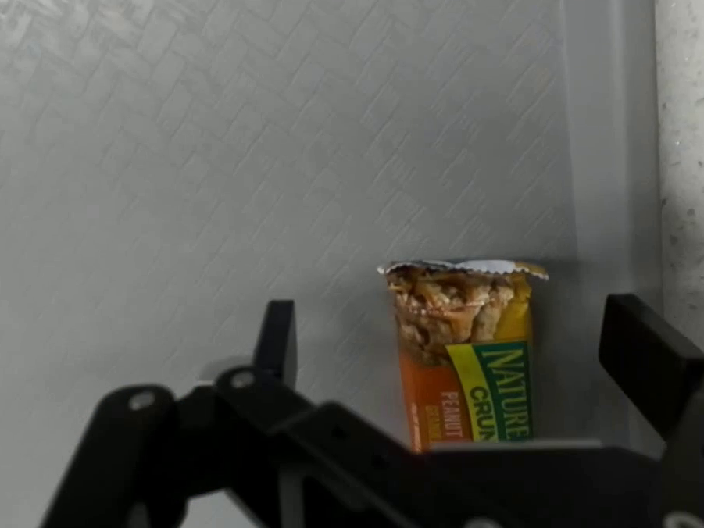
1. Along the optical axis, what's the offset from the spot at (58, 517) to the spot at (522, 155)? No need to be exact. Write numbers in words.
one hundred eight millimetres
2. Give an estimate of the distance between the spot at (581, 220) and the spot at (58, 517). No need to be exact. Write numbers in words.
one hundred sixty-nine millimetres
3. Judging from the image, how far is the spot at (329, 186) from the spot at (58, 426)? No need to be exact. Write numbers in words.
one hundred forty-six millimetres
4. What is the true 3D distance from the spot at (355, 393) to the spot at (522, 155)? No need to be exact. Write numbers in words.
one hundred three millimetres
